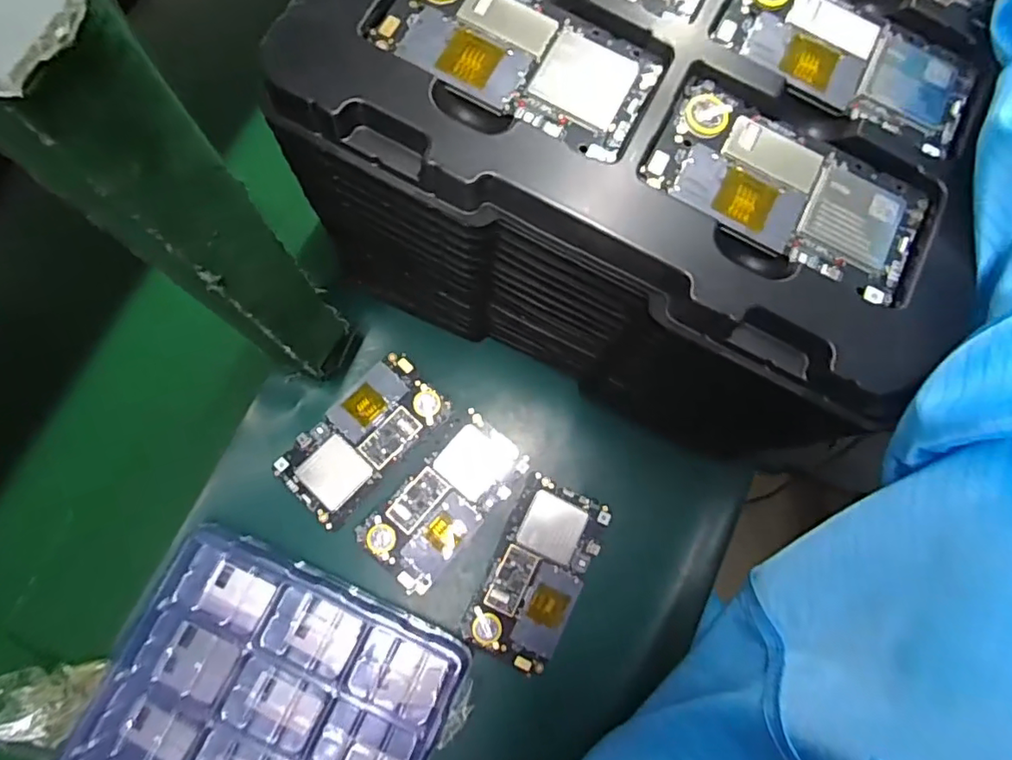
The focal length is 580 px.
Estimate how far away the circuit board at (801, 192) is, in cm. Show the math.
Endpoints: (664, 127), (910, 257)
True span ≈ 12.8 cm
Span in the image = √((910 - 664)² + (257 - 127)²) = 278 px
Distance = focal length × true span / span in the image = 580 × 12.8 / 278 = 26.7 cm
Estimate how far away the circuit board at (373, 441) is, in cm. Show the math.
Endpoints: (420, 379), (299, 500)
True span ≈ 12.5 cm
Span in the image = √((420 - 299)² + (500 - 379)²) = 171 px
Distance = focal length × true span / span in the image = 580 × 12.5 / 171 = 42.4 cm
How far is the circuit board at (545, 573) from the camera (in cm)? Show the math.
Endpoints: (574, 491), (499, 655)
True span ≈ 12.7 cm
Span in the image = √((574 - 499)² + (655 - 491)²) = 180 px
Distance = focal length × true span / span in the image = 580 × 12.7 / 180 = 40.9 cm
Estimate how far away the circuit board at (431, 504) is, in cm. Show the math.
Endpoints: (510, 440), (385, 565)
True span ≈ 12.8 cm
Span in the image = √((510 - 385)² + (565 - 440)²) = 177 px
Distance = focal length × true span / span in the image = 580 × 12.8 / 177 = 41.9 cm
